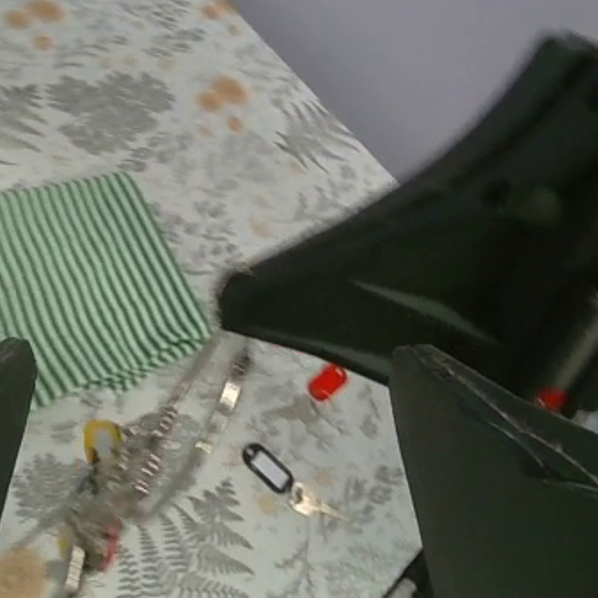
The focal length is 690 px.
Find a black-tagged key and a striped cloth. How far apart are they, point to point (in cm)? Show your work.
Black-tagged key: at (259, 458), depth: about 55.2 cm
Striped cloth: at (62, 267), depth: about 56.6 cm
Offset in the image plane: about 22.2 cm
Depth offset = 56.6 - 55.2 = 1.4 cm
Straight-line distance = sqrt(offset in the image plane^2 + depth offset^2) = sqrt(22.2^2 + 1.4^2) = 22.2 cm
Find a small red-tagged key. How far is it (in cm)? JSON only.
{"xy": [325, 378], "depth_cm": 61.9}
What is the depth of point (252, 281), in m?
0.191
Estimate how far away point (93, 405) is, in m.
0.520
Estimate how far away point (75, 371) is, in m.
0.511
